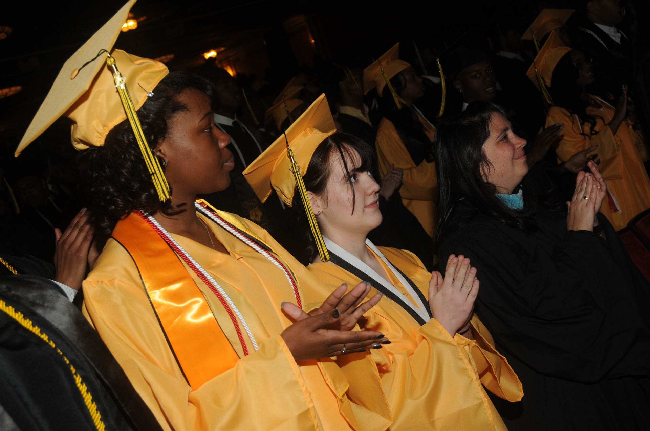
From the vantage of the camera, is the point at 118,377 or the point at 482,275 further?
the point at 482,275

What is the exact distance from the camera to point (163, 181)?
5.00 feet

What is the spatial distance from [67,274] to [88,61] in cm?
73

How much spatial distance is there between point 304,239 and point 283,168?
1.12ft

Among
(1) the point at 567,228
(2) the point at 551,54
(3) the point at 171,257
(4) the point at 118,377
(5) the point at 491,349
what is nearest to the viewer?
(4) the point at 118,377

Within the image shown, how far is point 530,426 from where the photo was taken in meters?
2.04

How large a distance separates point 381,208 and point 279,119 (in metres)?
1.40

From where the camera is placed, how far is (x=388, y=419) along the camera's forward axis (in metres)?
1.53

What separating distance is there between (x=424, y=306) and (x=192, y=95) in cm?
119

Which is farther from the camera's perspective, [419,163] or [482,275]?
[419,163]

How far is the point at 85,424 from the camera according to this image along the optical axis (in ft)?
3.39

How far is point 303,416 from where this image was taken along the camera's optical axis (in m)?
1.31

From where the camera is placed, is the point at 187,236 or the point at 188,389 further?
the point at 187,236

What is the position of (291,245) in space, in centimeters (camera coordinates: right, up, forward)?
(-18, -16, 289)

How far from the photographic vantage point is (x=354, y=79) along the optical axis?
5.04 metres

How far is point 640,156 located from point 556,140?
2.13ft

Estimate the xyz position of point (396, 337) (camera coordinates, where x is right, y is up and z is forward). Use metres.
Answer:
(0.24, -0.42, 1.81)

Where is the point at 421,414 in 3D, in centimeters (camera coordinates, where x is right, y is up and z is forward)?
(30, -61, 162)

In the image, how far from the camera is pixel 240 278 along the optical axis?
1.59 m

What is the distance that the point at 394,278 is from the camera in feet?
7.01

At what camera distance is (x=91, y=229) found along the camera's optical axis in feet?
6.12

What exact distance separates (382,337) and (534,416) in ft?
3.17

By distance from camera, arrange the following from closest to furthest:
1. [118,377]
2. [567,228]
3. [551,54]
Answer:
[118,377], [567,228], [551,54]
